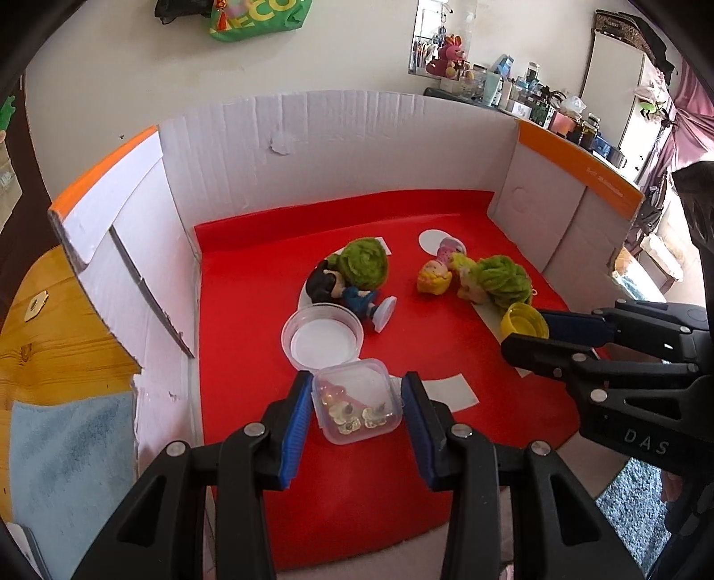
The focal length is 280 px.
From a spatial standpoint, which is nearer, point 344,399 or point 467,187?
point 344,399

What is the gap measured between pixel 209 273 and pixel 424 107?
0.19 meters

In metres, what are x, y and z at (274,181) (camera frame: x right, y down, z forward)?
(-0.056, -0.085, 0.161)

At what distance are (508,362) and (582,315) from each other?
57mm

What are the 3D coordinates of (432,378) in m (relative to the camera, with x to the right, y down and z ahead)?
(0.038, 0.035, 0.134)

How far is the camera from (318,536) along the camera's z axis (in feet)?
0.27

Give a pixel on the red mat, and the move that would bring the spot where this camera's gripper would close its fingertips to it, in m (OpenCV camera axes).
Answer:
(236, 394), offset (-0.060, 0.007, -0.009)

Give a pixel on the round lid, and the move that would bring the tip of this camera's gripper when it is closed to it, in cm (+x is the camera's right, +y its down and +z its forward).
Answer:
(321,335), offset (-1.9, -2.2, 1.2)

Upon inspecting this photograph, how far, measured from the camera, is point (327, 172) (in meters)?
0.17

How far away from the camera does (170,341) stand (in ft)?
0.38

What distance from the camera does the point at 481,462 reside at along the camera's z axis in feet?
0.20

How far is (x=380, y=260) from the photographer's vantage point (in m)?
0.15

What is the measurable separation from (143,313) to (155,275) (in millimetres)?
22

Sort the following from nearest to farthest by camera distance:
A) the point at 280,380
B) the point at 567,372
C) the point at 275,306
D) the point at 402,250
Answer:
the point at 567,372 < the point at 280,380 < the point at 275,306 < the point at 402,250

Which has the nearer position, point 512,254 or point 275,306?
point 275,306

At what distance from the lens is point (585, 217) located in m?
0.14

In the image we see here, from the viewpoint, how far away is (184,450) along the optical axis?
0.06 metres

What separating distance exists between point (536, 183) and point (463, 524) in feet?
0.79

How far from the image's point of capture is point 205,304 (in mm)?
154

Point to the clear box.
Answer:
(355, 401)
